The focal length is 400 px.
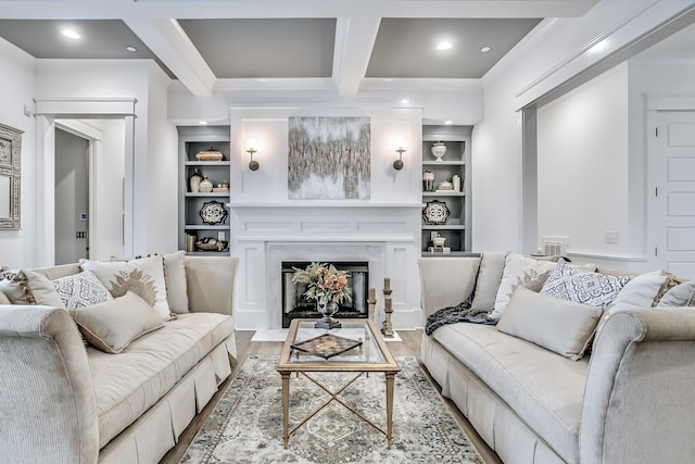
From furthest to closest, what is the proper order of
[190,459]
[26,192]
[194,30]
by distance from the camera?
[26,192] → [194,30] → [190,459]

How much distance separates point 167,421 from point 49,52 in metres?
3.85

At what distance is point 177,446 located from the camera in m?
2.05

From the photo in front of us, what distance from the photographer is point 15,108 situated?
3.83m

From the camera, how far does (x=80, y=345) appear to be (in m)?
1.38

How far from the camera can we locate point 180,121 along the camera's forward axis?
15.4 ft

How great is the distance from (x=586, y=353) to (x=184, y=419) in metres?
2.09

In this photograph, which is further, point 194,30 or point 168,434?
point 194,30

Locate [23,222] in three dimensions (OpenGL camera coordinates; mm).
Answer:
(-3141, 95, -3908)

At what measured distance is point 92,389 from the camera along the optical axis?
1.40 metres

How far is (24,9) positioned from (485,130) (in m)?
4.23

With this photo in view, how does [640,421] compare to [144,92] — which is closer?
[640,421]

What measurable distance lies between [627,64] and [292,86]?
10.8 feet

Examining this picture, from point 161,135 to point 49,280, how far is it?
2.78 m

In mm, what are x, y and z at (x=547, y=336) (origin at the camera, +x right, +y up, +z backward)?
(1026, -534, -2064)

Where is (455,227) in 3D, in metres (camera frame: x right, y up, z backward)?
(1.35, 0.05, -5.05)

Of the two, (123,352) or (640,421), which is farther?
(123,352)

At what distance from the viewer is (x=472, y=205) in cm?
503

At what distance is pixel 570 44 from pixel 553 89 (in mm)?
349

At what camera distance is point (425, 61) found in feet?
13.3

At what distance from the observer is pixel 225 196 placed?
4.99 m

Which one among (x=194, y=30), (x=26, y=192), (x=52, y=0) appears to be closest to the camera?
(x=52, y=0)

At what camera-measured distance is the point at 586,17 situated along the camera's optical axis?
2793 mm
